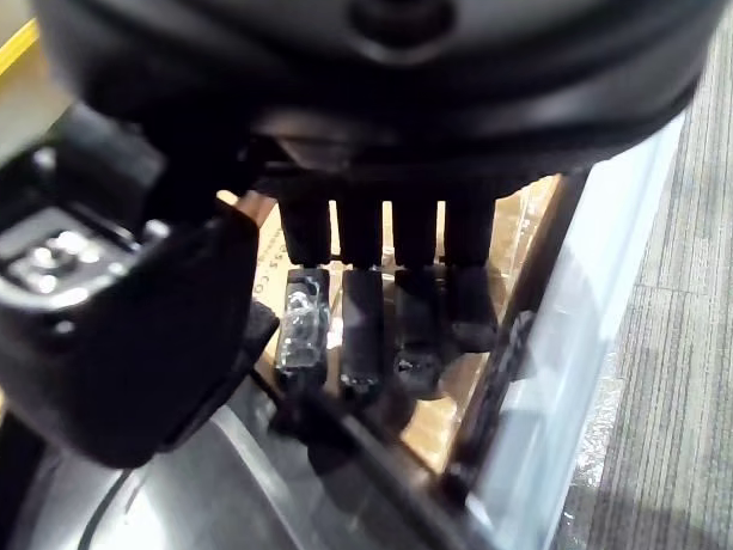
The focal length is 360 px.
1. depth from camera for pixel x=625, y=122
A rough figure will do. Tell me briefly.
The scene depth at pixel x=625, y=122 is 2in.
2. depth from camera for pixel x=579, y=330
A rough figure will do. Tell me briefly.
In this image, the depth of pixel x=579, y=330 is roughly 5in.
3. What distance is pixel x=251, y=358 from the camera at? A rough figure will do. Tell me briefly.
The distance between the lens and pixel x=251, y=358 is 4in.
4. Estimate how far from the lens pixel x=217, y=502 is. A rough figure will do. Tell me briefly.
The estimated depth of pixel x=217, y=502 from the camera is 5in.
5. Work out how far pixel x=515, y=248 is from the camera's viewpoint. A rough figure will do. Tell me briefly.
From the lens, pixel x=515, y=248 is about 5in away.
